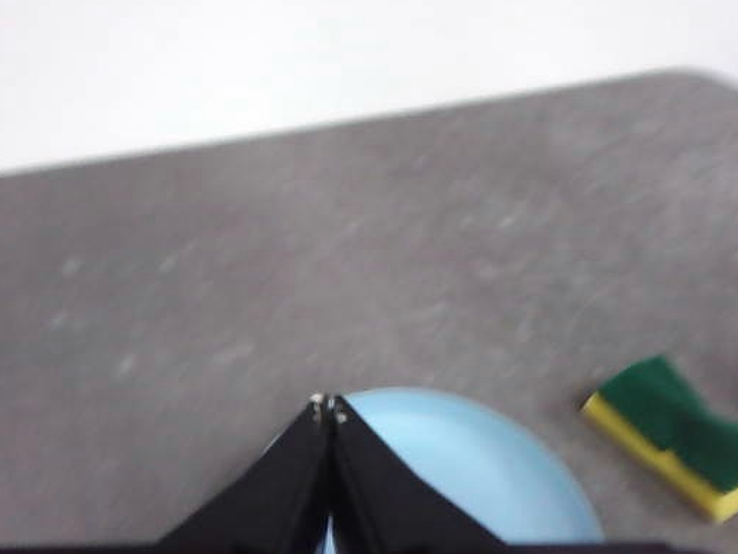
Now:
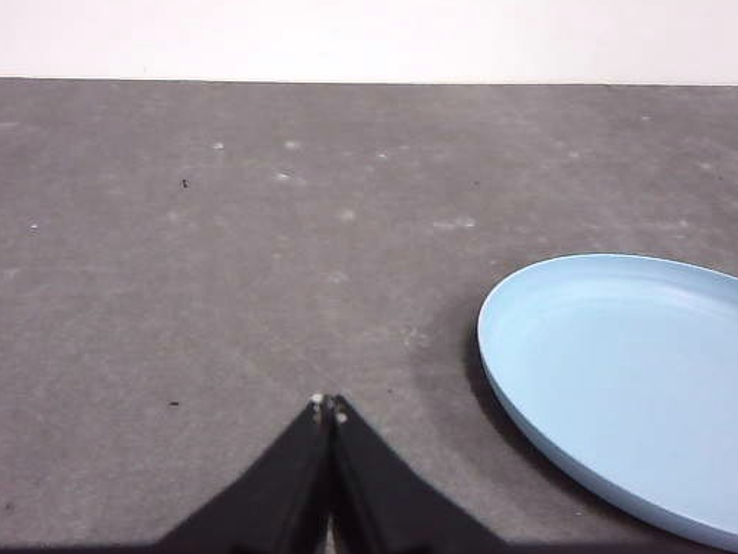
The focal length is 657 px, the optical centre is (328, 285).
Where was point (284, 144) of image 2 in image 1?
[64, 266]
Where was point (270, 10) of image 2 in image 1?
[33, 98]
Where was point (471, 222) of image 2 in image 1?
[250, 346]
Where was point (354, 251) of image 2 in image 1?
[133, 416]
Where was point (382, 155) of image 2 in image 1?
[165, 264]
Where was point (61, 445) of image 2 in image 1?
out of view
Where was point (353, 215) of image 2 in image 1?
[133, 362]
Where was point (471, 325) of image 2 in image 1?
hidden
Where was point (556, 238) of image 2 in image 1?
[325, 353]
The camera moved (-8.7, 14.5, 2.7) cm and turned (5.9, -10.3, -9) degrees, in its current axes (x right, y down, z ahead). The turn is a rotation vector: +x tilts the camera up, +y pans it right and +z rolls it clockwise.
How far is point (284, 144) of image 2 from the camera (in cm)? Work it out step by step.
In image 1: (64, 266)
Lens distortion: small
With the camera's turn undone = (64, 266) rotated by (-5.9, 10.3, 9) degrees = (194, 303)
Disparity in y = 303 - 144 = 159 px
Pixels from centre = 303 - 285 = 18 px
Depth = (focal length * move down - pixels from centre * move ahead) / disparity = (657 * 14.5 - 18 * 2.7) / 159 = (9526.5 - 48.6) / 159 = 9477.9 / 159 = 59.6 cm
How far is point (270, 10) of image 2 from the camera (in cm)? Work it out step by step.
In image 1: (33, 98)
Lens distortion: small
With the camera's turn undone = (33, 98) rotated by (-5.9, 10.3, 9) degrees = (195, 146)
Disparity in y = 146 - 10 = 136 px
Pixels from centre = 146 - 285 = -139 px
Depth = (focal length * move down - pixels from centre * move ahead) / disparity = (657 * 14.5 - (-139) * 2.7) / 136 = (9526.5 - (-375.3)) / 136 = 9901.8 / 136 = 72.8 cm
